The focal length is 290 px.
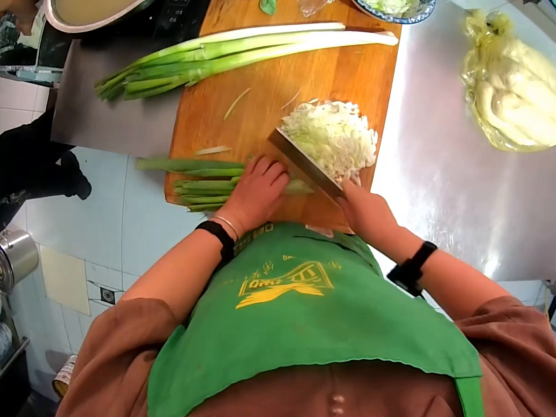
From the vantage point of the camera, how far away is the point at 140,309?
27.9cm

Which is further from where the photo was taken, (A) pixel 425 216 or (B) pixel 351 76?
(A) pixel 425 216

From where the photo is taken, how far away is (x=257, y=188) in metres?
0.510

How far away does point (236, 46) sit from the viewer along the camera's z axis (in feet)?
1.619

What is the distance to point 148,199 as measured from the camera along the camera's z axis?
134.8 cm

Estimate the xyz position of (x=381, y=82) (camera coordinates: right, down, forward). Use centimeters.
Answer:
(21.9, -27.4, 54.9)

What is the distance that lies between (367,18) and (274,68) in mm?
240

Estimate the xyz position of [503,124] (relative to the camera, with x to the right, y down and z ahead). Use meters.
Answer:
(0.595, -0.222, 0.567)

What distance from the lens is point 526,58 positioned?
1.506 feet

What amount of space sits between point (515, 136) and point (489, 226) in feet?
0.941

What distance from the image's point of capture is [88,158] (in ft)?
4.088

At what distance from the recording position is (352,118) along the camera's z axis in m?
0.547

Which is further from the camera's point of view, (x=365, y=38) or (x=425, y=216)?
(x=425, y=216)

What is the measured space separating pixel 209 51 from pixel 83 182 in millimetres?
1168

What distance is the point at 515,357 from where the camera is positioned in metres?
0.190

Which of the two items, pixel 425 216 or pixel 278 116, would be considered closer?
pixel 278 116

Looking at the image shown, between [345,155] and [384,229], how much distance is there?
192 millimetres

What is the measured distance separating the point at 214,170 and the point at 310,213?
0.221m

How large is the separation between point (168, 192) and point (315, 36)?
435mm

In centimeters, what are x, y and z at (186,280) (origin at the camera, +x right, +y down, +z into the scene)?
(-12.1, 9.4, 35.3)

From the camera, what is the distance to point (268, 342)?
0.162 m
